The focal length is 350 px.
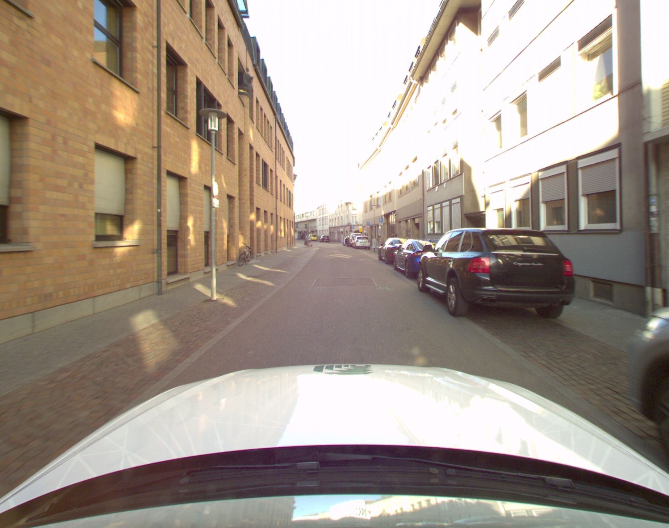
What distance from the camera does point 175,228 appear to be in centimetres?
1143

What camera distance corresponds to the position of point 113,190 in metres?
8.17

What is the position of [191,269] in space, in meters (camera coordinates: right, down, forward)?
(-4.83, 0.14, 11.98)

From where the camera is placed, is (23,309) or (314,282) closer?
(23,309)

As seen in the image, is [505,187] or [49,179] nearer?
[49,179]

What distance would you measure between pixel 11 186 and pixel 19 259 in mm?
1211

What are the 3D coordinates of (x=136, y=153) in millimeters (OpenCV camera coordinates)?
(-4875, -2681, 8467)

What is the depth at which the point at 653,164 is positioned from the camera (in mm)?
5901

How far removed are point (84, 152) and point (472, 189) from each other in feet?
46.0

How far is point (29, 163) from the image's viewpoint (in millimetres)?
5627

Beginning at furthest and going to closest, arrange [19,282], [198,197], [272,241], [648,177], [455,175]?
[272,241] → [455,175] → [198,197] → [648,177] → [19,282]

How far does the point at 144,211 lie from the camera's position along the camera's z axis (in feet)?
29.3

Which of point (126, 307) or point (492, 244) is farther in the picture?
point (126, 307)

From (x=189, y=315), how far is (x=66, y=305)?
6.92 ft

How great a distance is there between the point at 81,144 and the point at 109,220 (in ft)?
7.76

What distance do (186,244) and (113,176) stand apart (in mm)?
3841

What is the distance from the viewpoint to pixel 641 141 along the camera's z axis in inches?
227

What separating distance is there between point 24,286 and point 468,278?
725 centimetres

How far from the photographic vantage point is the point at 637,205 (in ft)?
21.0

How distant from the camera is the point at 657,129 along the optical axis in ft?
17.7

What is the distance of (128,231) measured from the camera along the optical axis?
28.6 feet

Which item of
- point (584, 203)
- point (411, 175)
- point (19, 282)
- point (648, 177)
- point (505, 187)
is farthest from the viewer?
point (411, 175)

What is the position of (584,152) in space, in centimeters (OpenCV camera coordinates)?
(565, -249, 770)
